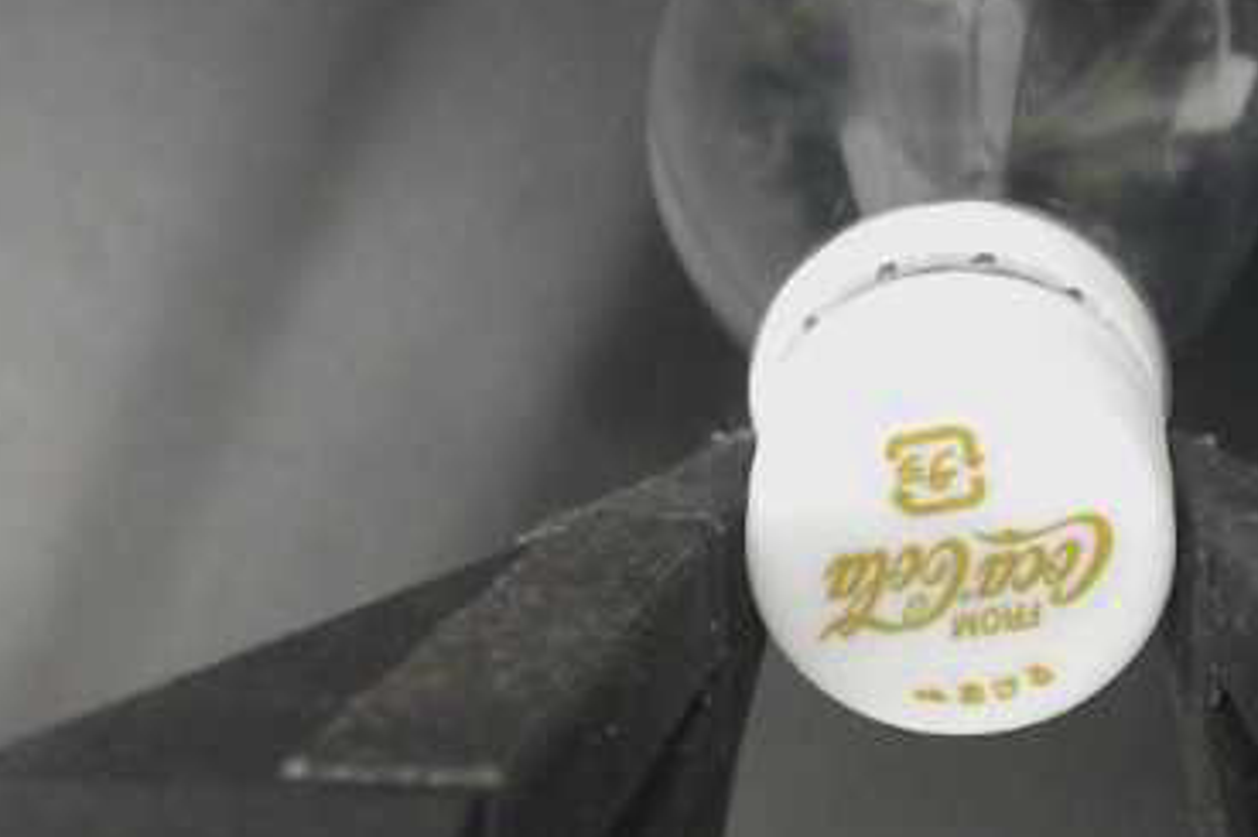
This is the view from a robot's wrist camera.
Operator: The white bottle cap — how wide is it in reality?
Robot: 0.027 meters
